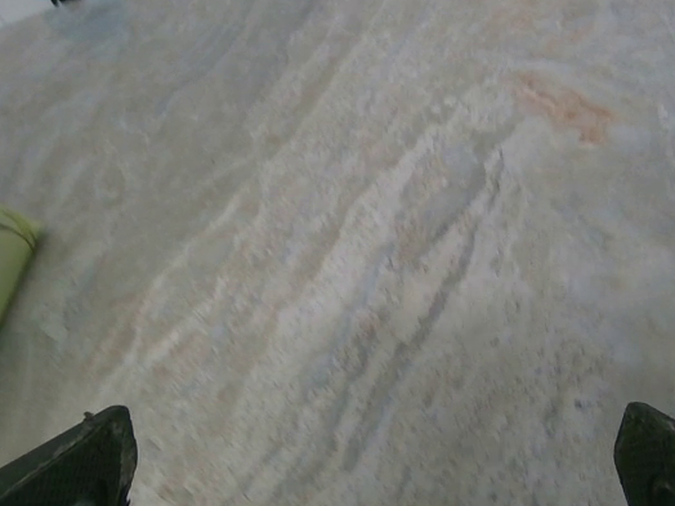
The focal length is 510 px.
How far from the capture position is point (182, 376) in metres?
0.194

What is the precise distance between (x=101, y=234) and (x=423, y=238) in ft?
0.553

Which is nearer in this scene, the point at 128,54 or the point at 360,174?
the point at 360,174

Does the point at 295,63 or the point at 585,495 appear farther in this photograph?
the point at 295,63

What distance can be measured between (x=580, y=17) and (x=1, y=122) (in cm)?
39.3

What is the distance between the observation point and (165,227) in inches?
9.71

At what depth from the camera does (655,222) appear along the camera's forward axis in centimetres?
16.0

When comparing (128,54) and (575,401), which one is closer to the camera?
(575,401)

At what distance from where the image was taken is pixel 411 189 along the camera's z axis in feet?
0.672

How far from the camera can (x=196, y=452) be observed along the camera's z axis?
0.174m

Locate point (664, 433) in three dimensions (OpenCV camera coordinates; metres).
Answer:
(0.052, 0.029, 0.077)

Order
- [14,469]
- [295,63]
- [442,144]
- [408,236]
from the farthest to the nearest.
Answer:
[295,63], [442,144], [408,236], [14,469]

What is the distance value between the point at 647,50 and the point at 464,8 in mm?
98

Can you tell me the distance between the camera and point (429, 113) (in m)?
0.226

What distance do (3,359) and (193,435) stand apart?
117 mm

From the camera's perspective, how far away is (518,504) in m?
0.131

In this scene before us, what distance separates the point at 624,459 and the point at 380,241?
0.120 metres

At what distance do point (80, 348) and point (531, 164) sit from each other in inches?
7.95

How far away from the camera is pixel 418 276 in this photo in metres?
0.181

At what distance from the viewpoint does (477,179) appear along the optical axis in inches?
7.70

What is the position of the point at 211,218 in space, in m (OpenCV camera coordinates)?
(-0.058, -0.016, 0.238)

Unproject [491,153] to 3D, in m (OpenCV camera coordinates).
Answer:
(0.062, -0.040, 0.200)

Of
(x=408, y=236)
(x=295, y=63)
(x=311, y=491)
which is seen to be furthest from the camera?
(x=295, y=63)
